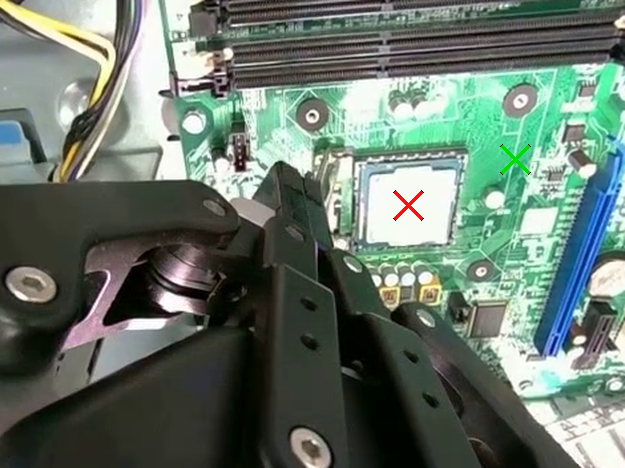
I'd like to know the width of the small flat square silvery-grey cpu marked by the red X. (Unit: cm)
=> 3.7 centimeters
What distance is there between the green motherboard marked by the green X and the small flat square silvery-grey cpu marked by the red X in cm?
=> 4.4 centimeters
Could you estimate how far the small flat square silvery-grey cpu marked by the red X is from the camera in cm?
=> 21.0 centimeters
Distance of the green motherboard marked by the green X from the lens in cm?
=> 20.4 centimeters
